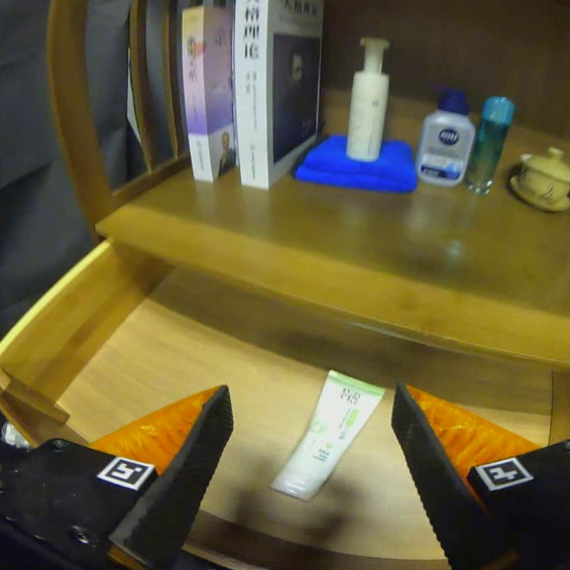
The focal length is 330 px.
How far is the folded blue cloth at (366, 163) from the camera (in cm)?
36.8
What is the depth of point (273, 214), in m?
0.30
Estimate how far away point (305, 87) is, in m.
0.34
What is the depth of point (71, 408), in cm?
22.9
